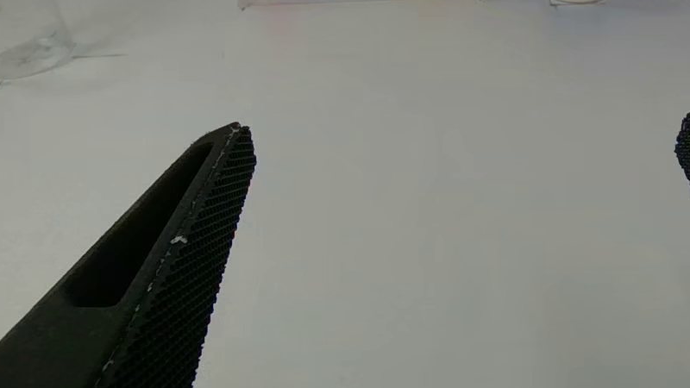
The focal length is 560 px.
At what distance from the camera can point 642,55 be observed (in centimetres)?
40.7

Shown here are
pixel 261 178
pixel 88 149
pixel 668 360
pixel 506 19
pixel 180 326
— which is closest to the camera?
pixel 180 326

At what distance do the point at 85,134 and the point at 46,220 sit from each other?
0.282 ft

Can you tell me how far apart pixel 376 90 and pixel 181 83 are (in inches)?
6.06

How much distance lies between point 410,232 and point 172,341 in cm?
21.8

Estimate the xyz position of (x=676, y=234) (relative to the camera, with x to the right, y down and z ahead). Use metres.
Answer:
(0.171, 0.021, 0.271)

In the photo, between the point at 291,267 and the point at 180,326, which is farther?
the point at 291,267

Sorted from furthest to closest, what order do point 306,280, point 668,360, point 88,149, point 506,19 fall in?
point 506,19 → point 88,149 → point 306,280 → point 668,360

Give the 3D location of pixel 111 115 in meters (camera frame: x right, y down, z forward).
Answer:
(-0.165, -0.057, 0.425)

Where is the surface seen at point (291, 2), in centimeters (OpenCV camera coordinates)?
(-5.1, -18.8, 55.0)

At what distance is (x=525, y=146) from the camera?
341 mm

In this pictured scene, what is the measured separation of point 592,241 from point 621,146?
89 mm

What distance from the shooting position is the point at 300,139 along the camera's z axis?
1.226 feet

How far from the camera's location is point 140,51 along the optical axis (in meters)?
0.50

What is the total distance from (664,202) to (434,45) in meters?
0.23

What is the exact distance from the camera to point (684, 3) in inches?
18.48

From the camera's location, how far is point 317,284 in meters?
0.28

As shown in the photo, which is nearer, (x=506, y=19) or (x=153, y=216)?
(x=153, y=216)

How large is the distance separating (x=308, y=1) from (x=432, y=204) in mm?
319

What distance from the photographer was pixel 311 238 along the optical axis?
0.30 m

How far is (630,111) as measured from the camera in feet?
1.16

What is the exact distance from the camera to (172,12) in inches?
22.03

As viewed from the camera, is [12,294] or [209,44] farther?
[209,44]
